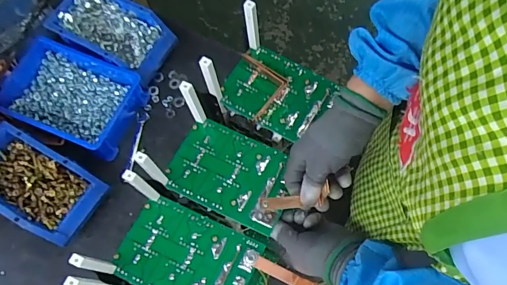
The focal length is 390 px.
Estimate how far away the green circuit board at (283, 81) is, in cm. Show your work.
Edge pixels: (232, 70), (320, 115)
Physical size ≈ 14.1 cm
Size in the image = √((320 - 232)² + (115 - 70)²) = 99 px
Distance from the camera = focal length · physical size / size in the image = 390 · 14.1 / 99 = 55.5 cm
